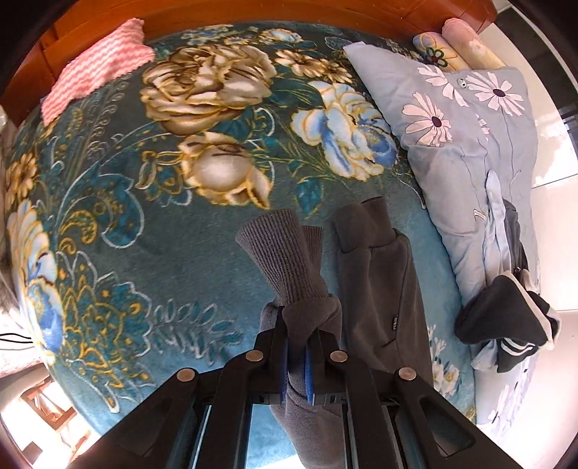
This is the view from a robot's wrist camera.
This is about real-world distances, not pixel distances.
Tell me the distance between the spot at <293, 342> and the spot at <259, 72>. ~37.1 cm
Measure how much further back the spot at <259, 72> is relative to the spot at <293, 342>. by 16.3 cm
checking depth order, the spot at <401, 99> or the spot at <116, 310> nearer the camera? The spot at <116, 310> is closer to the camera.
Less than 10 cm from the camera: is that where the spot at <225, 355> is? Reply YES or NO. NO
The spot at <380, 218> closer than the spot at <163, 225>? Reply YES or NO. NO
